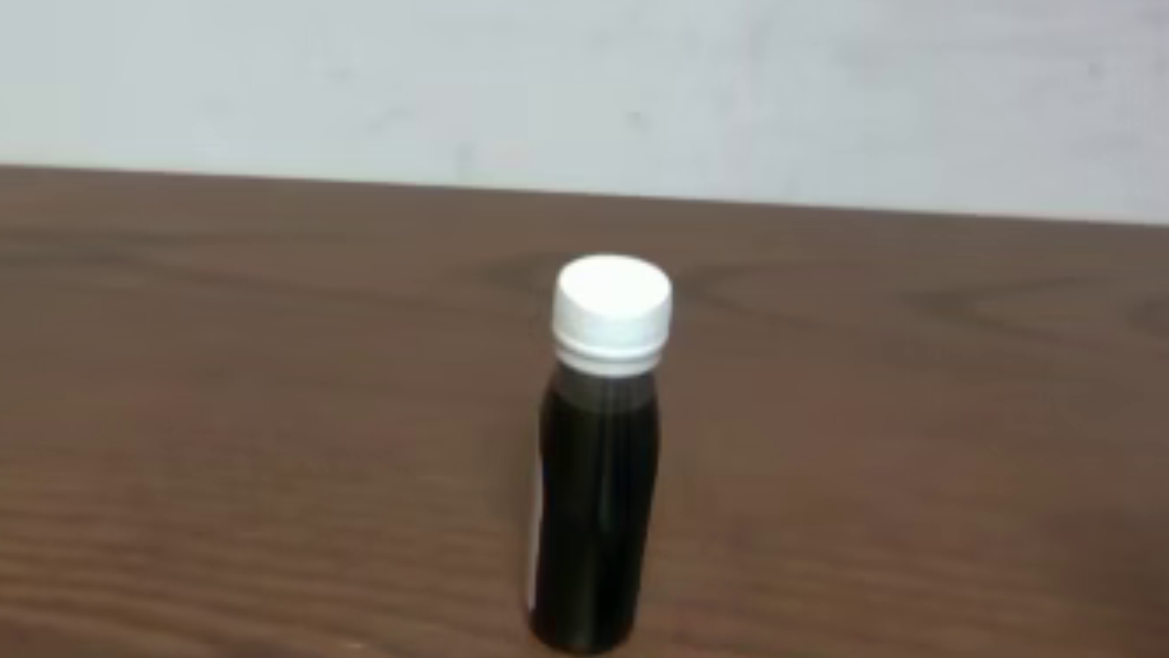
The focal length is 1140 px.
Tell me how wide the white ribbed cap near x=614, y=292 is.
=> 2.9 cm
